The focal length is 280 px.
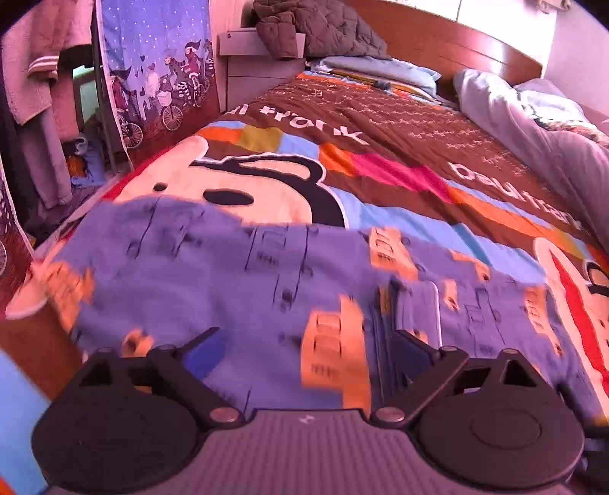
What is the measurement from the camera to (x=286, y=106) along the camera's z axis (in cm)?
53.9

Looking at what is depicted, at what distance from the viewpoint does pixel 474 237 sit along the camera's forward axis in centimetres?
29.6

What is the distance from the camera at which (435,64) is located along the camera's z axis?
49.85 inches

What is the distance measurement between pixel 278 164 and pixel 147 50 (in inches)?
28.52

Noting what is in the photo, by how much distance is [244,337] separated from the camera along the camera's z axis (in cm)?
15.9

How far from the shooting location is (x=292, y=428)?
56mm

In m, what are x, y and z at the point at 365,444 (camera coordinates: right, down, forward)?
(0.012, 0.038, 0.050)

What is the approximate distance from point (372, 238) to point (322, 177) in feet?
0.440

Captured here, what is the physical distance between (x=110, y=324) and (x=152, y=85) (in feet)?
2.885

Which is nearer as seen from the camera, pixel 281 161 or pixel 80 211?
pixel 281 161

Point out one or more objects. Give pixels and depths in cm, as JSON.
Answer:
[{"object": "cartoon bedspread", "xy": [381, 179], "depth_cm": 37.2}, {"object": "purple pants", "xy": [236, 274], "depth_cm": 18.8}]

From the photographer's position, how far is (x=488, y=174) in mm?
492

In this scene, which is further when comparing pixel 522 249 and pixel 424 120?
pixel 424 120

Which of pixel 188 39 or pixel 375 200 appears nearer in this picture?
pixel 375 200

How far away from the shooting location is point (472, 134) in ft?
2.432

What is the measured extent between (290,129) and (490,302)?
0.404 metres

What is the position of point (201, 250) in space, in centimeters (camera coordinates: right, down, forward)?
(-7.3, -0.9, 18.4)

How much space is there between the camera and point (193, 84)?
2.730 ft
